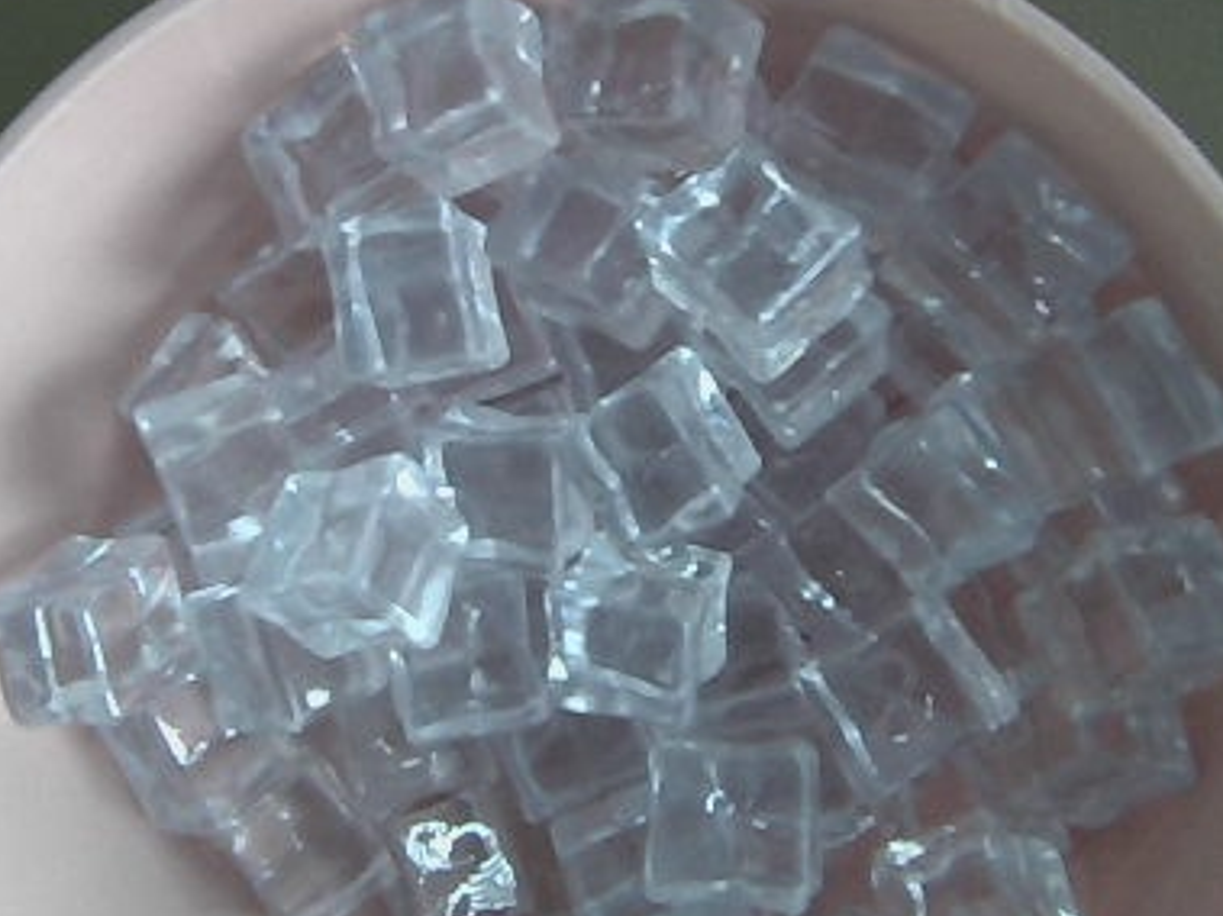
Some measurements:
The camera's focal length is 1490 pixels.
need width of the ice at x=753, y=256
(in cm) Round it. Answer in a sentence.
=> For the ice at x=753, y=256, the width is 3 cm.
